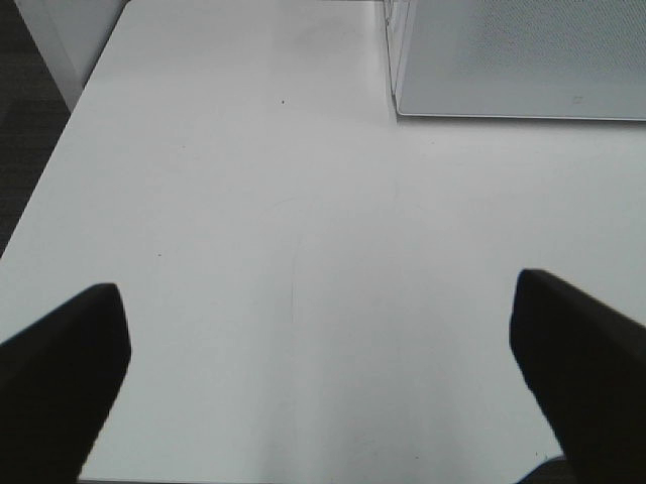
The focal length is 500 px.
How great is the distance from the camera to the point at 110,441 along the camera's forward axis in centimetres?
34.5

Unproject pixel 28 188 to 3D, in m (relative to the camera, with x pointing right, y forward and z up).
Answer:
(-0.828, 1.425, 0.091)

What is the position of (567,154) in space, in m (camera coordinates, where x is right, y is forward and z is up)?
(0.255, 0.520, 0.068)

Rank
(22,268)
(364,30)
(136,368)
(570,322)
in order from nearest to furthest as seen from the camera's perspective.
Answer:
(570,322)
(136,368)
(22,268)
(364,30)

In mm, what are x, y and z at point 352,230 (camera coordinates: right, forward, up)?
(29, 457, -10)

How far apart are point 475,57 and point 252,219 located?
10.16 inches

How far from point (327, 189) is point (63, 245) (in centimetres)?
24.4

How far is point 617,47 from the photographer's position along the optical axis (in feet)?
1.51

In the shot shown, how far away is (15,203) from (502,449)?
1443mm

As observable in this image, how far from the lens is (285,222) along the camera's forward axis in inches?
18.22

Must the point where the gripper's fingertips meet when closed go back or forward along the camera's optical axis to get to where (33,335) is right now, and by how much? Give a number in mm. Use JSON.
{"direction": "back", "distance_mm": 28}

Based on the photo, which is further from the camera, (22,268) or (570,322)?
(22,268)

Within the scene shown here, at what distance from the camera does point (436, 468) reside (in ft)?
1.11

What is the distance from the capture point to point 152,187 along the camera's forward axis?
0.49m

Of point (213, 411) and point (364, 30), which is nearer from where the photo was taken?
point (213, 411)

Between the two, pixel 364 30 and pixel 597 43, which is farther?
pixel 364 30

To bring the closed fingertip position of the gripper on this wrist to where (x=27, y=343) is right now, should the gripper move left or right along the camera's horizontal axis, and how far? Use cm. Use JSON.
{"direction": "left", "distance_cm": 5.2}

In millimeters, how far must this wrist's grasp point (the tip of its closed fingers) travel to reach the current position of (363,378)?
269

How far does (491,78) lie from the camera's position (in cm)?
48.8

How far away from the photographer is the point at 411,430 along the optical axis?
0.35m

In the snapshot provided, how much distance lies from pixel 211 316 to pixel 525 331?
321mm

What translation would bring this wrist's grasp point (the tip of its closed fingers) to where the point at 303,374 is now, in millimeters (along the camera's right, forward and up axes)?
(-13, 254, -84)

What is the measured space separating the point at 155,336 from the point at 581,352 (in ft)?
1.16

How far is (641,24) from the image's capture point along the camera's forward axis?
44.0 centimetres

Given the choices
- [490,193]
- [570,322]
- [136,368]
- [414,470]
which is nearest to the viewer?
[570,322]

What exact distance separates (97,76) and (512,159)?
18.86 inches

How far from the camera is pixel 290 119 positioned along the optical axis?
1.803 ft
